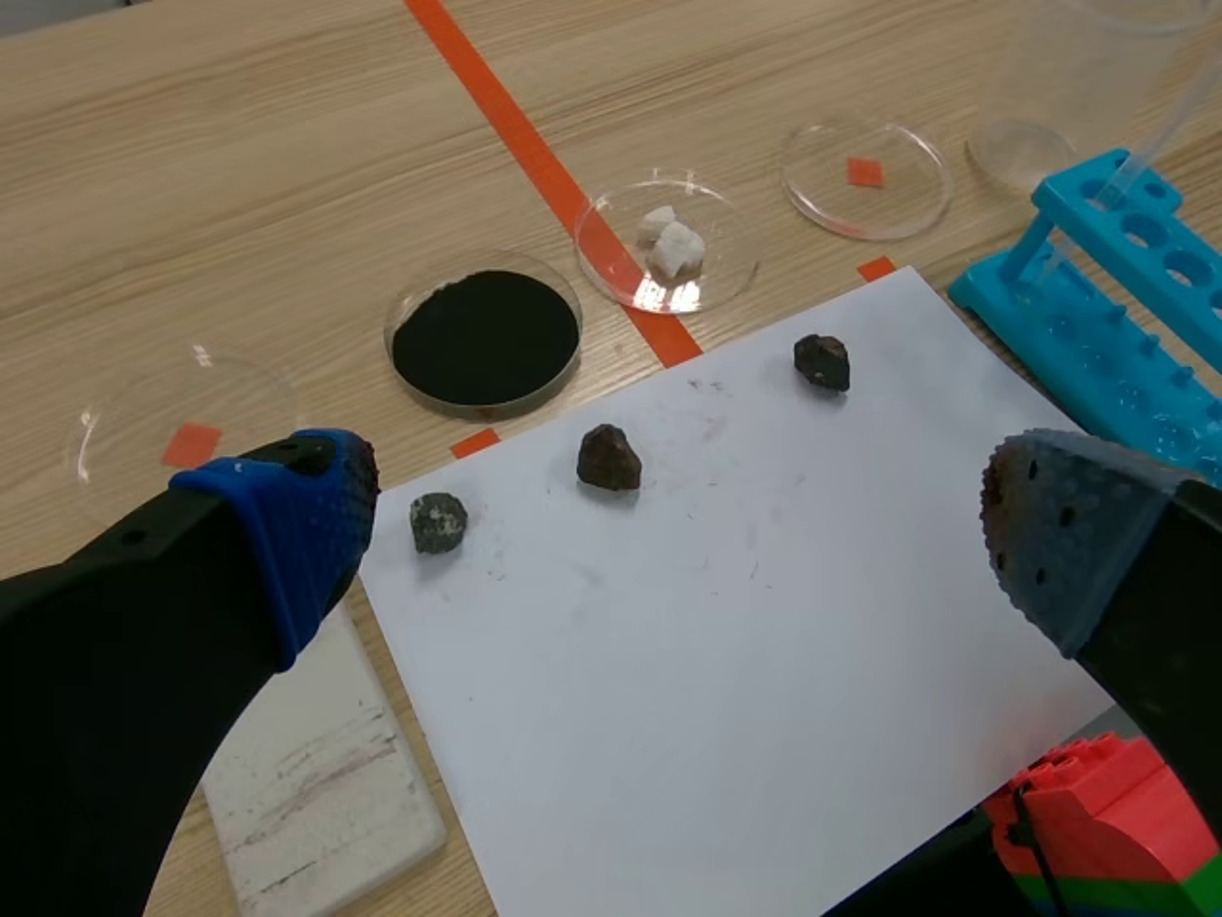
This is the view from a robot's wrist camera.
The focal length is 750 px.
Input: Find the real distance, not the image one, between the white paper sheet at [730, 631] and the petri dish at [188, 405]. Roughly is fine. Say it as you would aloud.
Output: Ten inches.
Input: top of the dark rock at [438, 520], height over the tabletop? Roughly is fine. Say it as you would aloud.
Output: One inch.
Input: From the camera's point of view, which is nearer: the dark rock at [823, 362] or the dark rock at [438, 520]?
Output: The dark rock at [438, 520].
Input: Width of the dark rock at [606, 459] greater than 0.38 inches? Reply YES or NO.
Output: YES.
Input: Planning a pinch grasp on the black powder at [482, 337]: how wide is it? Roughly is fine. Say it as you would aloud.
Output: Three inches.
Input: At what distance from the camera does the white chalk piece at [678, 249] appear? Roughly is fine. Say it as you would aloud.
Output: Fourteen inches.
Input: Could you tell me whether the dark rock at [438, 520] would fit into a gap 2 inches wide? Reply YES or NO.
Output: YES.
